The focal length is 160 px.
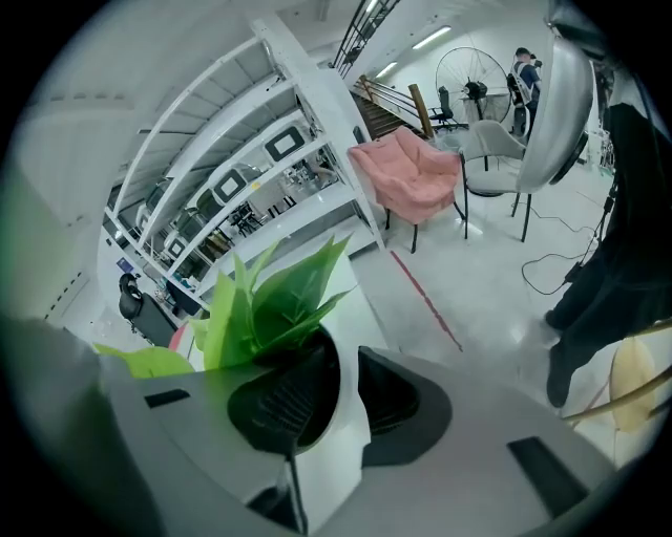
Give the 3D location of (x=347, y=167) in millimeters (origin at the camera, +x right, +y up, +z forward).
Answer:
(51, 699, 953)

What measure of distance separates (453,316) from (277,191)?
2.937 metres

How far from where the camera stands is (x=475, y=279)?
0.865 meters

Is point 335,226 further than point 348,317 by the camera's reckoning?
Yes

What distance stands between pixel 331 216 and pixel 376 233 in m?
0.726

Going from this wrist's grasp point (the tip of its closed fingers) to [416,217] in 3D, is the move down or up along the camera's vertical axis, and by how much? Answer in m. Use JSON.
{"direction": "up", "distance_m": 0.451}

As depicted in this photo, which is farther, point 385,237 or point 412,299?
point 385,237

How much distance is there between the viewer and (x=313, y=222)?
1844mm

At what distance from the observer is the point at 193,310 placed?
5.218ft

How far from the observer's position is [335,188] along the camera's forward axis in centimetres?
138.1

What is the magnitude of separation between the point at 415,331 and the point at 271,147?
1.468m

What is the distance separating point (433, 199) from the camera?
3.145 ft

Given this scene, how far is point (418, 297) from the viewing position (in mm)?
992

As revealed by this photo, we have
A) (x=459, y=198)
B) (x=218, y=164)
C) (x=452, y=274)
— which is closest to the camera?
(x=452, y=274)

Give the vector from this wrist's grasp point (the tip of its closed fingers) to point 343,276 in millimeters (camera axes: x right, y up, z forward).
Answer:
(15, 43, 186)

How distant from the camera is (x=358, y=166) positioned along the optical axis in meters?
1.299

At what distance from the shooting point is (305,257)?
1733 mm

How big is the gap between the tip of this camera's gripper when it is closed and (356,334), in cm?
10.9

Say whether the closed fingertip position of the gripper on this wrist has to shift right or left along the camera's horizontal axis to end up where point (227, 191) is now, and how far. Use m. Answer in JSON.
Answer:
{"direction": "left", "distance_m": 0.771}

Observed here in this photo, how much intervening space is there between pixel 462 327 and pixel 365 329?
35.02 inches

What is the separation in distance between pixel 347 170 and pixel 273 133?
0.540 meters

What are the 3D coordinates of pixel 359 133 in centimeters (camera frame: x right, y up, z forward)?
(39.4, 268.9, 251.3)

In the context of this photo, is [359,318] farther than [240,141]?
No

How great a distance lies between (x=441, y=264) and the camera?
41.55 inches

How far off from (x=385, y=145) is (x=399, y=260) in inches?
42.31

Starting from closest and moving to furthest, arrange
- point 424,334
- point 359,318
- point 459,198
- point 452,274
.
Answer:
point 359,318 → point 424,334 → point 452,274 → point 459,198

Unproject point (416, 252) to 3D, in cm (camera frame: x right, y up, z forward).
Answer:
(64.1, 15.5, 123.9)
